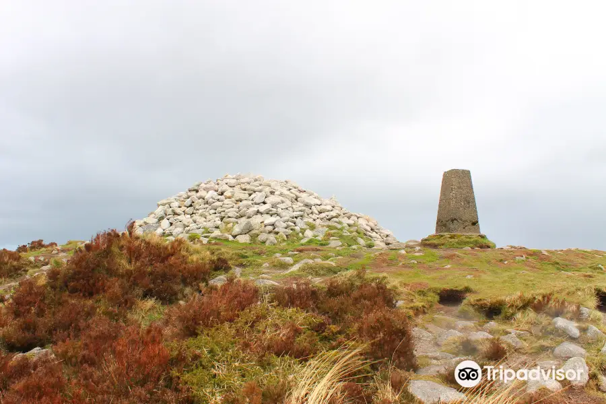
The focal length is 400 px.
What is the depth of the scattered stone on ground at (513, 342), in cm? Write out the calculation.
Endpoints: (503, 335), (522, 348)
Actual size: about 33.1 cm
Apparent size = sqrt((522 - 503)^2 + (348 - 335)^2) = 23 px
Depth = focal length * actual size / apparent size = 400 * 33.1 / 23 = 575.7 cm
